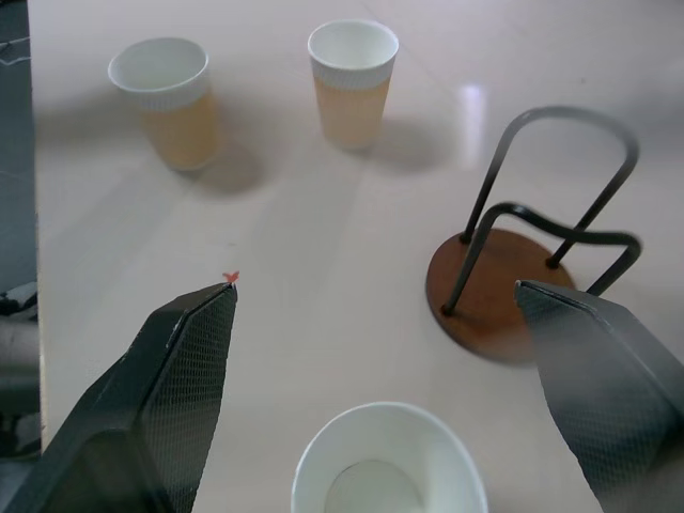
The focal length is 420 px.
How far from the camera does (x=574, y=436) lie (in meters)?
0.08

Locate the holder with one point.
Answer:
(512, 281)

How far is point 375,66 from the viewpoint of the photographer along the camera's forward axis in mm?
317

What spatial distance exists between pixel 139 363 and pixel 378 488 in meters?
0.20

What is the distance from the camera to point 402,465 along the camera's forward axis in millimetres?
226

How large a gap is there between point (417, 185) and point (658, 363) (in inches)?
11.81

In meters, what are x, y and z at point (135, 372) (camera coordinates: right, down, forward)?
(-0.031, 0.017, 0.063)

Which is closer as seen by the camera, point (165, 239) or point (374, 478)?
point (374, 478)

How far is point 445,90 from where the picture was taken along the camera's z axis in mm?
422

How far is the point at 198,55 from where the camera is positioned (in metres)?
0.33

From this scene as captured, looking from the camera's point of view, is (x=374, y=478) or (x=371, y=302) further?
(x=371, y=302)

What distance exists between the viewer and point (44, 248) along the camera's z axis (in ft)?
1.05

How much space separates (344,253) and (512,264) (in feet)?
0.40

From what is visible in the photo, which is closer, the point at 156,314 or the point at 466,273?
the point at 156,314

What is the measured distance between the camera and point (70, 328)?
11.18 inches

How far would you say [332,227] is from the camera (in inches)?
12.95

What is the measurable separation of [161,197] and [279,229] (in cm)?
10.7

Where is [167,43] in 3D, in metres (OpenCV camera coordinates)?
(-0.140, -0.175, 0.337)
